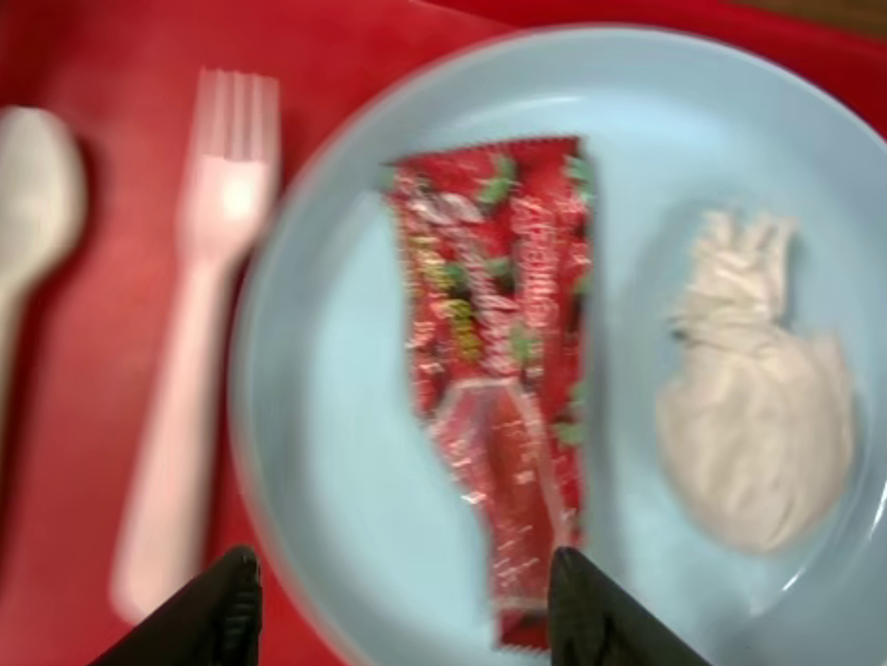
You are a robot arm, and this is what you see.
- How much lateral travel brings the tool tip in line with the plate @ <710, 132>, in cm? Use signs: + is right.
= 8.2
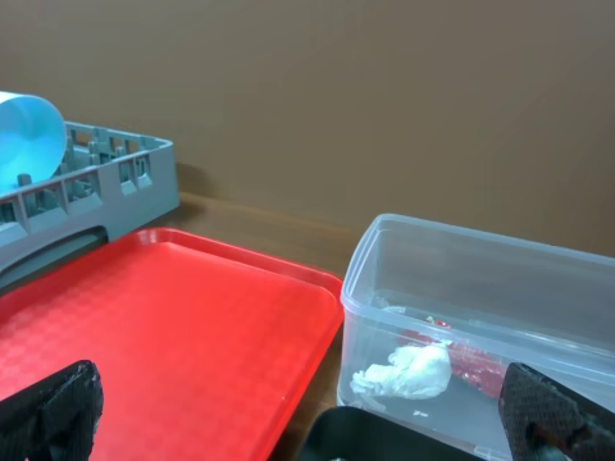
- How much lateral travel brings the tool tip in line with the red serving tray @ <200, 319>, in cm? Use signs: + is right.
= -9.9
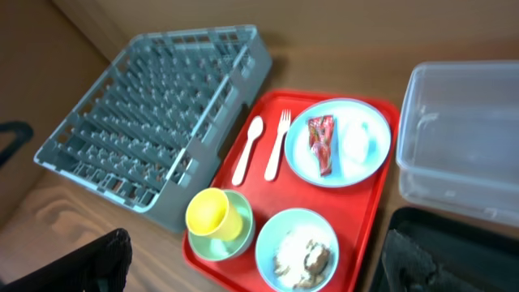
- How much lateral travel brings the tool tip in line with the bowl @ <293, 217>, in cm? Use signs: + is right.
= 5.7
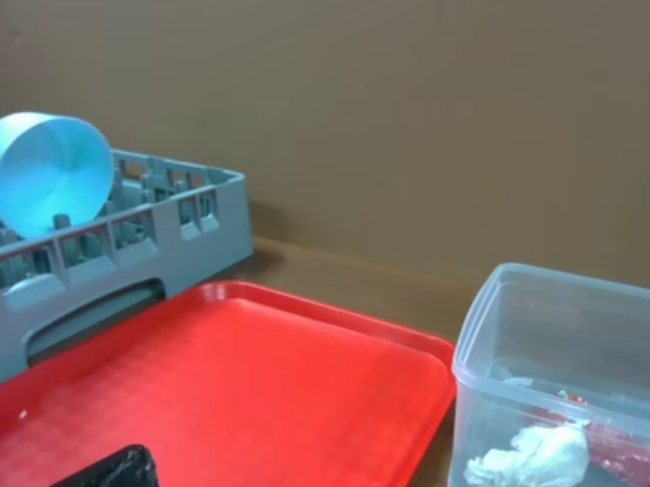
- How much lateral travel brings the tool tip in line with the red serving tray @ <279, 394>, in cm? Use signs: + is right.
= -9.9
